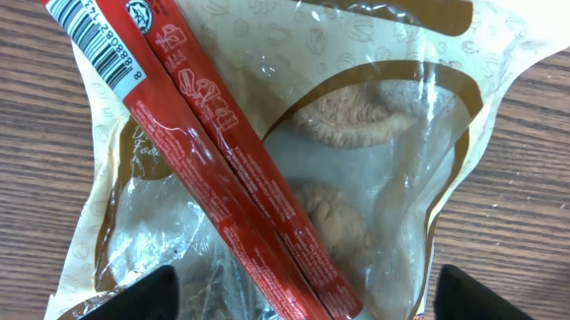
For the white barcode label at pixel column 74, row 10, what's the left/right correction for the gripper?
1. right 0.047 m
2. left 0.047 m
2
